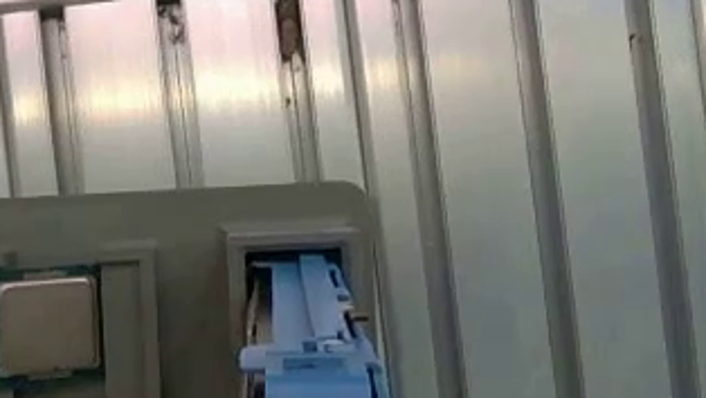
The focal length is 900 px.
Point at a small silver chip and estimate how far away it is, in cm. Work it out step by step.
Position in the image: (48, 336)
Edge pixels: (46, 277), (46, 376)
Apparent span = 376 - 277 = 99 px
Physical span ≈ 3.1 cm
Distance from the camera = focal length * physical span / apparent span = 900 * 3.1 / 99 = 28.2 cm
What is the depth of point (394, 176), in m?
0.305
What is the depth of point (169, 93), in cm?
30.6
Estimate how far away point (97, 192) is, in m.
0.301
